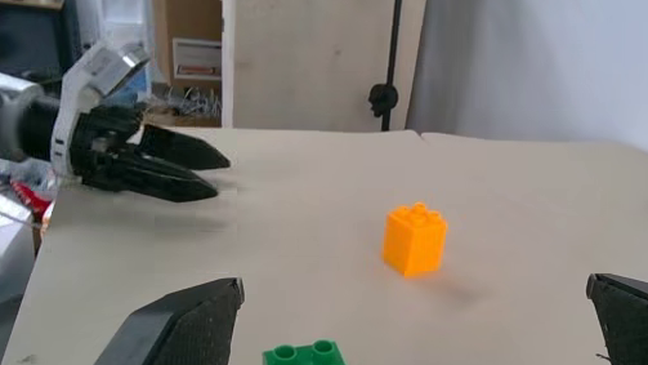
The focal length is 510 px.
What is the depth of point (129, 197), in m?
0.39
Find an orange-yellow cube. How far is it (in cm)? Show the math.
Location: (418, 230)
Endpoints: (410, 275), (419, 202)
Apparent span = √((419 - 410)² + (275 - 202)²) = 74 px
True span ≈ 5.1 cm
Distance = focal length × true span / apparent span = 510 × 5.1 / 74 = 35.1 cm
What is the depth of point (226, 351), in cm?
9.4
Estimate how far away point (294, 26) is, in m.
0.90
